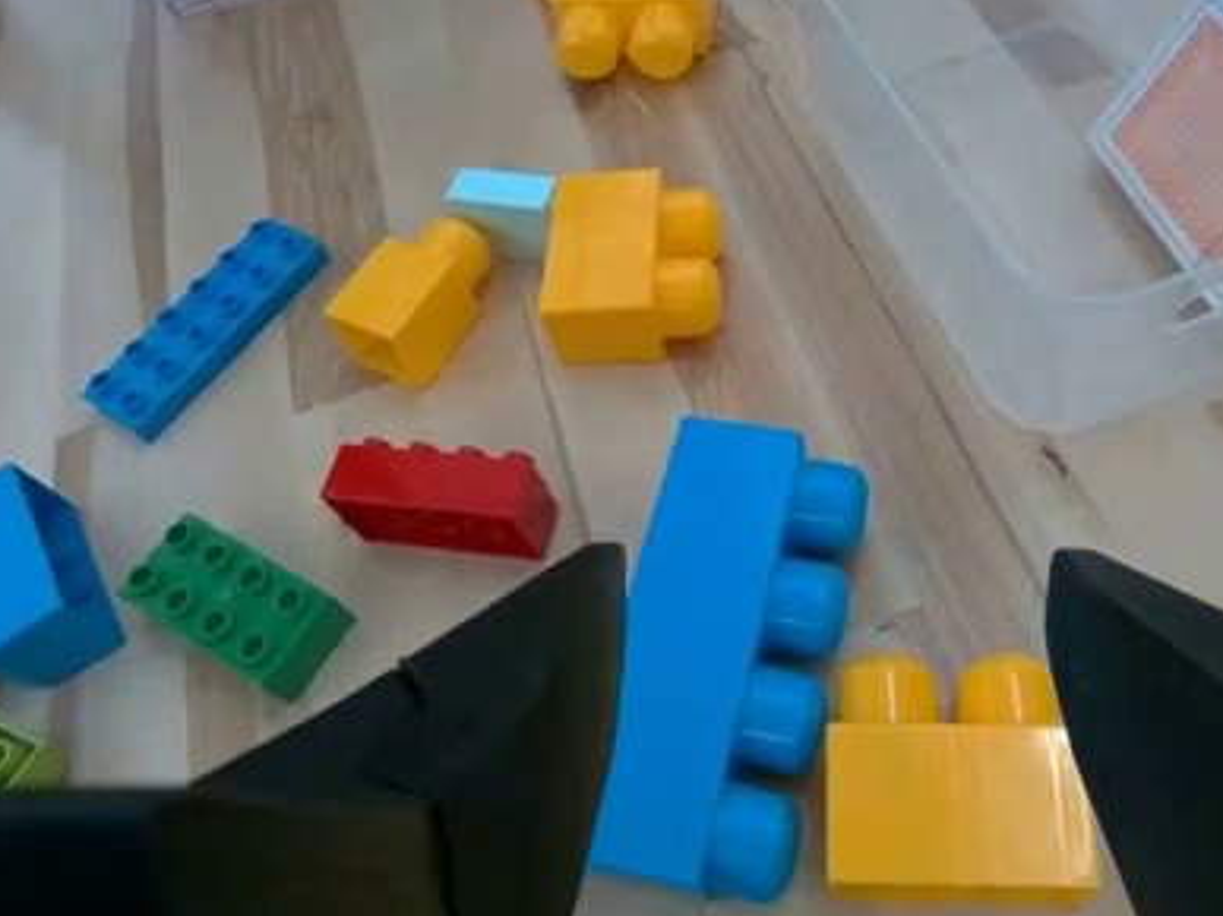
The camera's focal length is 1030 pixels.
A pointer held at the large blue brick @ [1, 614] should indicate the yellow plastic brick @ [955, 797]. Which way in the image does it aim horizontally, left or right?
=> right
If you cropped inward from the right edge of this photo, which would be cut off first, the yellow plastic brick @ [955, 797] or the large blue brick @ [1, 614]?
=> the yellow plastic brick
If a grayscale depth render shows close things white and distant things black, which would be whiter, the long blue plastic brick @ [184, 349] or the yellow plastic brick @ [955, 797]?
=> the yellow plastic brick
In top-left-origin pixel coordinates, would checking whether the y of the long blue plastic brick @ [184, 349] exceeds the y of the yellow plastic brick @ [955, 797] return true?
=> no
